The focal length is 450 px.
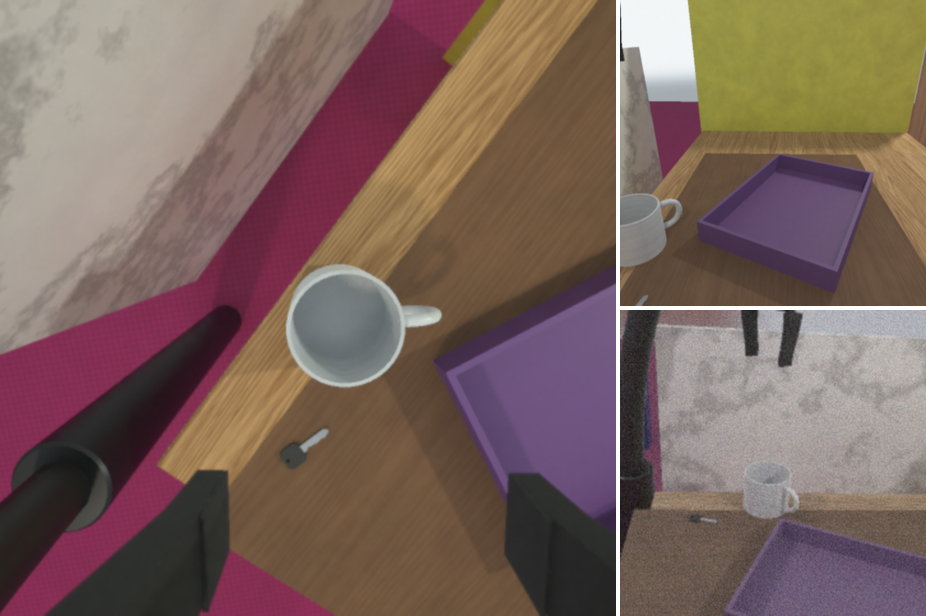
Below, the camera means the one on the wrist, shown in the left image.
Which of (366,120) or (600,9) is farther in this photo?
(366,120)

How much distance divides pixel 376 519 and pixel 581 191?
1.200ft

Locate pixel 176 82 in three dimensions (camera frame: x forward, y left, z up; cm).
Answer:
(39.9, 11.5, 19.7)

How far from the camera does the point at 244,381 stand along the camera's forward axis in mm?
424

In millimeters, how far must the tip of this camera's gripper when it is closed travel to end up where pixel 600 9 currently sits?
463

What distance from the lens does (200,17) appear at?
36.2 cm

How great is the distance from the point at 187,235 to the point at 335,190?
51.9cm

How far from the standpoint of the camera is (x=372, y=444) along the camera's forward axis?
433mm

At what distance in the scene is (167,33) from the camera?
1.103 ft

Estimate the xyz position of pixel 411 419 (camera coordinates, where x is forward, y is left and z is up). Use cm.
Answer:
(42.9, -10.0, -10.8)

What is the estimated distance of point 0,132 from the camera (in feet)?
0.850

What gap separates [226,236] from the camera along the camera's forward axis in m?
1.199

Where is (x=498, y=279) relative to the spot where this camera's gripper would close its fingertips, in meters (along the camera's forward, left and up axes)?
(0.285, -0.160, 0.083)

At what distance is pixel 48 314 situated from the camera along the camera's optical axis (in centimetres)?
49.1

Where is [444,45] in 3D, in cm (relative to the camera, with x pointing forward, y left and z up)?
(114.6, -35.4, 67.7)

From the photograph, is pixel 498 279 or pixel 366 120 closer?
pixel 498 279

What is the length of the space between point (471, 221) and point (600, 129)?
13.7cm

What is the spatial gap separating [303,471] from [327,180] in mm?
911

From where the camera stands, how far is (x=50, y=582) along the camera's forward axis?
4.497ft

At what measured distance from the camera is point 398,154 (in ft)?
1.290

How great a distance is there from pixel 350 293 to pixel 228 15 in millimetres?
269

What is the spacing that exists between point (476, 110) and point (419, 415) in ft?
0.928
